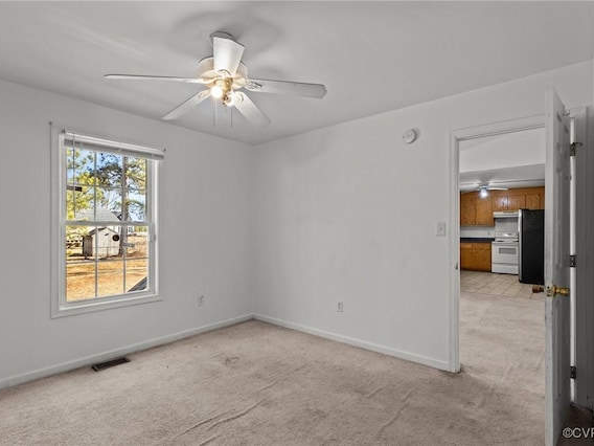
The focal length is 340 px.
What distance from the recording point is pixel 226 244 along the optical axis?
4.39 meters

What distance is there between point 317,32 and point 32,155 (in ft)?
8.22

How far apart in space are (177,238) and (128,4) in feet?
8.20

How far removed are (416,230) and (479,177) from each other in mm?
4556

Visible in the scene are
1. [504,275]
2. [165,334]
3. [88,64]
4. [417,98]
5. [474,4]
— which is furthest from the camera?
[504,275]

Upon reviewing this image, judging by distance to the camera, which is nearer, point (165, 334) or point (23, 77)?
point (23, 77)

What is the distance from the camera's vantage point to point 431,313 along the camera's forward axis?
10.2 feet

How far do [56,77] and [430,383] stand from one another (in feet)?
12.4

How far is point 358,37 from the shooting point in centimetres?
208

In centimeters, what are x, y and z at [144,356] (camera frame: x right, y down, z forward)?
(-148, 130, 332)

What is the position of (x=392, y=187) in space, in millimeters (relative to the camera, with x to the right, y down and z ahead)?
(937, -343, 3374)

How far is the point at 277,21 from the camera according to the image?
1910 millimetres

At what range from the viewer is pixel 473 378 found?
2.85 meters

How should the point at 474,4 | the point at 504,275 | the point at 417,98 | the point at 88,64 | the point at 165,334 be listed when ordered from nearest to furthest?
1. the point at 474,4
2. the point at 88,64
3. the point at 417,98
4. the point at 165,334
5. the point at 504,275

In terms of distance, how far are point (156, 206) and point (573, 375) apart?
3.88m

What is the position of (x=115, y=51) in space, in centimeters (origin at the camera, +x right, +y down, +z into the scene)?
(-118, -111, 223)

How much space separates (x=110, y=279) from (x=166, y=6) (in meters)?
2.61

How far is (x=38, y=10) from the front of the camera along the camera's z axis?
1.82 m

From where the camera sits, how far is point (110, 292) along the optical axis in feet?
11.1

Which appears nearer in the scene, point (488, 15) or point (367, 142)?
point (488, 15)

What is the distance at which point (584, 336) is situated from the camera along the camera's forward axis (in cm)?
237

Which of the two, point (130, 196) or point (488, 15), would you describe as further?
point (130, 196)

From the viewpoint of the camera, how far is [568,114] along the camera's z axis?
2.27 m
